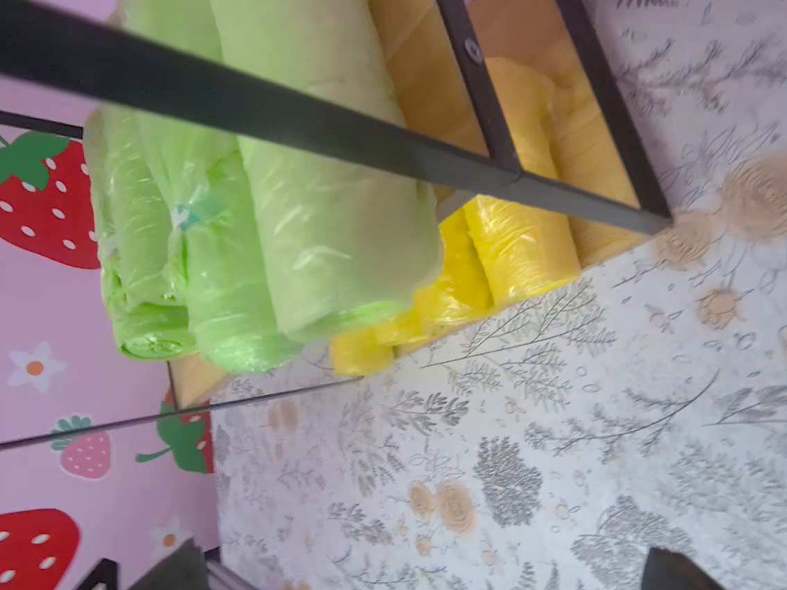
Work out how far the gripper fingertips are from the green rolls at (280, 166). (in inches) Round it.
I estimate 4in.
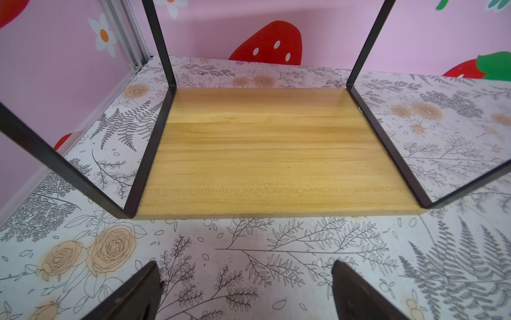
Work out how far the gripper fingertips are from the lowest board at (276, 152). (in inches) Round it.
I estimate 5in.
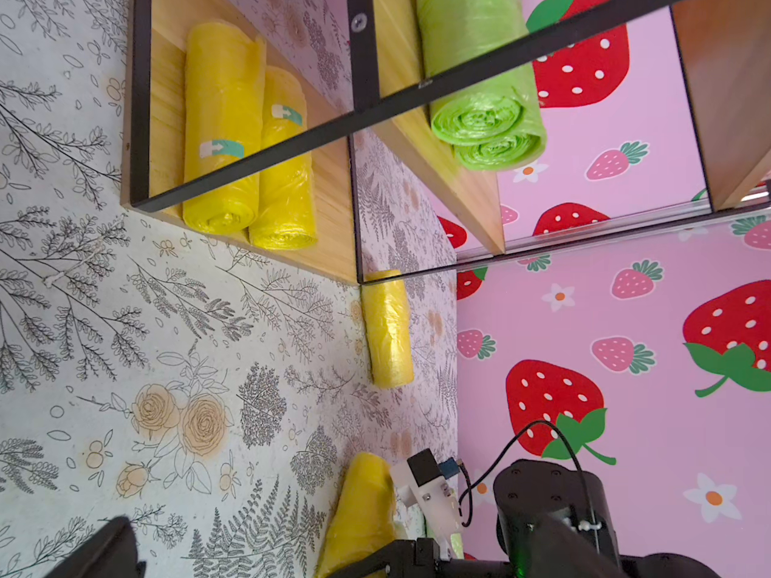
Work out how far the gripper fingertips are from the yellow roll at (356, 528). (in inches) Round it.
I estimate 12in.
